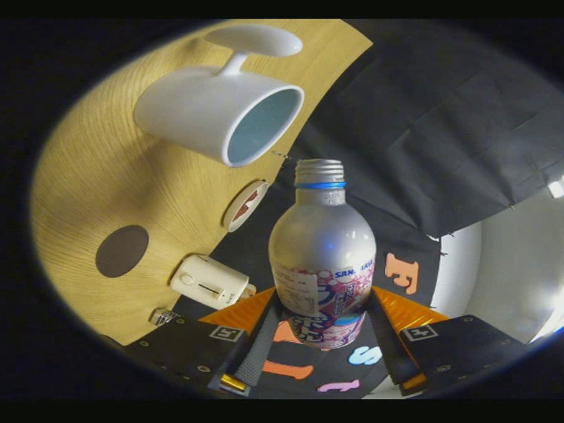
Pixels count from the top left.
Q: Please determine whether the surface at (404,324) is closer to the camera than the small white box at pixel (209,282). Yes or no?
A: Yes
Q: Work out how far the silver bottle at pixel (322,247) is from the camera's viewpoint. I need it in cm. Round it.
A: 10 centimeters
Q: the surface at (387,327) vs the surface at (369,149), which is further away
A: The surface at (369,149)
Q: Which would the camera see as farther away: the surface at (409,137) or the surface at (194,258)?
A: The surface at (409,137)
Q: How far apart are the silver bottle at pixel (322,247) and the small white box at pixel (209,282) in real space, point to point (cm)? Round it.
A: 44 centimeters
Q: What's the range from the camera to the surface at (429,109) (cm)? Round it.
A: 53 centimeters
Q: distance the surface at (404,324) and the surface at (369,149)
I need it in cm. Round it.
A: 88 centimeters
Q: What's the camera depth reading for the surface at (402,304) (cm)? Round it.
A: 9 centimeters
